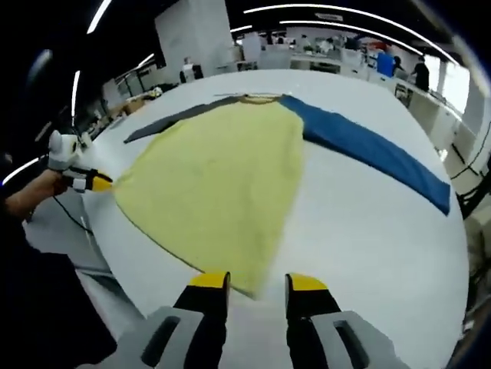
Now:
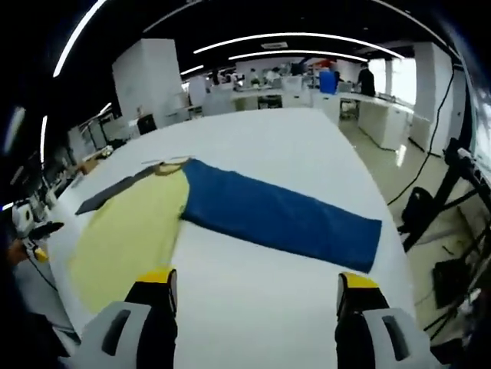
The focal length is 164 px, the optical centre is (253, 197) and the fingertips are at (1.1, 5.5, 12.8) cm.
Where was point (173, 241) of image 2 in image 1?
[300, 159]
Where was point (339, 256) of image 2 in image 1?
[432, 197]
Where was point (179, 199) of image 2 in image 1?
[291, 123]
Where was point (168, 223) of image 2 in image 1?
[285, 142]
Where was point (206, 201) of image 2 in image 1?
[325, 130]
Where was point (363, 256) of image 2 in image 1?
[444, 204]
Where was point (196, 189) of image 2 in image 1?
[307, 118]
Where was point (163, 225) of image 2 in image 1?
[277, 144]
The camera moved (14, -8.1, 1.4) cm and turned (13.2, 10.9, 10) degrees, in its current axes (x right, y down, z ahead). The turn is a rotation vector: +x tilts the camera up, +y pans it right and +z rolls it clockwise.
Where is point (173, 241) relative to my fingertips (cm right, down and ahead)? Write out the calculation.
Match in image 1: (300, 159)
Lens distortion: too large to triangulate
Depth ~ 22.2 cm
Right of the camera ~ -12.3 cm
Down from the camera ~ 6.8 cm
From the fingertips = (right, down, depth) - fingertips = (-12.3, 6.8, 22.2) - (1.1, 5.5, 12.8) = (-13.4, 1.3, 9.4) cm
Between the fingers? no
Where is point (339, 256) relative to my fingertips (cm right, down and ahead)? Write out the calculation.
Match in image 1: (432, 197)
Lens distortion: too large to triangulate
Depth ~ 17.1 cm
Right of the camera ~ 10.5 cm
Down from the camera ~ 7.2 cm
From the fingertips = (right, down, depth) - fingertips = (10.5, 7.2, 17.1) - (1.1, 5.5, 12.8) = (9.4, 1.7, 4.3) cm
Between the fingers? no
